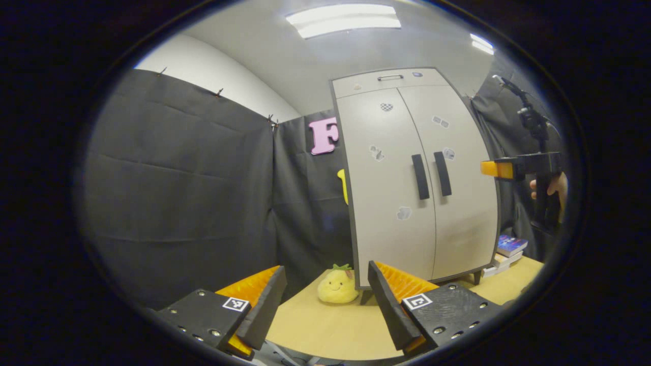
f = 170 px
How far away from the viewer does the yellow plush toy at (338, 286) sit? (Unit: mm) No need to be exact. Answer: About 560 millimetres
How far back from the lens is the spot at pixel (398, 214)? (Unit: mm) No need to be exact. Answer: About 466 millimetres
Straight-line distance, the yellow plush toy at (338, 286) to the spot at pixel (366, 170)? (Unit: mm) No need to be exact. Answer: About 551 millimetres
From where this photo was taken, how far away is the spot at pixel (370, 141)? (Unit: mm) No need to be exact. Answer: About 538 millimetres
